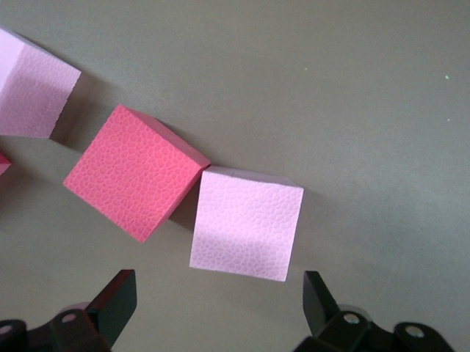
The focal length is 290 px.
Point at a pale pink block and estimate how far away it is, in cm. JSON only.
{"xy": [247, 216], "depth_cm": 17.0}
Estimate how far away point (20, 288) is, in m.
0.236
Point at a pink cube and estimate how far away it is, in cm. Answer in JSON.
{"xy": [38, 82], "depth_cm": 18.4}
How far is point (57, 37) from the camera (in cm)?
21.7
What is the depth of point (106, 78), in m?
0.220
